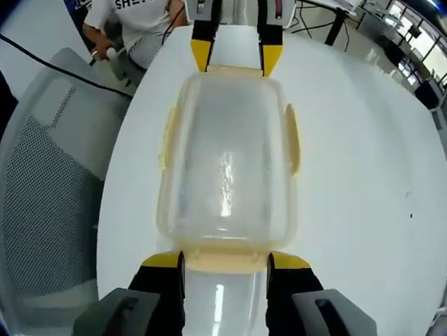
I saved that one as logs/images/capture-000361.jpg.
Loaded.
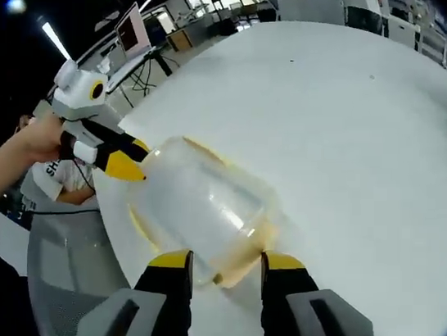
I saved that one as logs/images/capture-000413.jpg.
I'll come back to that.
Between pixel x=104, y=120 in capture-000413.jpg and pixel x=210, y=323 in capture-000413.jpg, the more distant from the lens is pixel x=104, y=120 in capture-000413.jpg.
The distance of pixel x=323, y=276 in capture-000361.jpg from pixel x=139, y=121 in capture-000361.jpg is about 360 millimetres.
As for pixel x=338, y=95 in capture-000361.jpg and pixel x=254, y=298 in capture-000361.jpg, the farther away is pixel x=338, y=95 in capture-000361.jpg.
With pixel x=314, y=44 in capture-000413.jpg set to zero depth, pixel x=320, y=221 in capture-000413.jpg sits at -234 millimetres.
